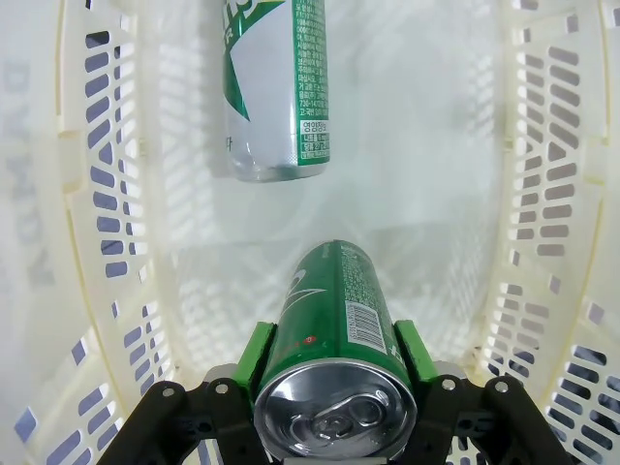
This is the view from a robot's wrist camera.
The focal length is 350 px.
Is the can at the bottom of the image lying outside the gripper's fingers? No, it's between the gripper's fingers.
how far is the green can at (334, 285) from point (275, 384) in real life Approximately 0.06 m
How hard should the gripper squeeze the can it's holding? Gently but firmly, so it doesn't dent.
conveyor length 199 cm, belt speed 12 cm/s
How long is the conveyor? The conveyor is 199 cm long.
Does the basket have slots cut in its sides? Yes, its sides are full of slots.
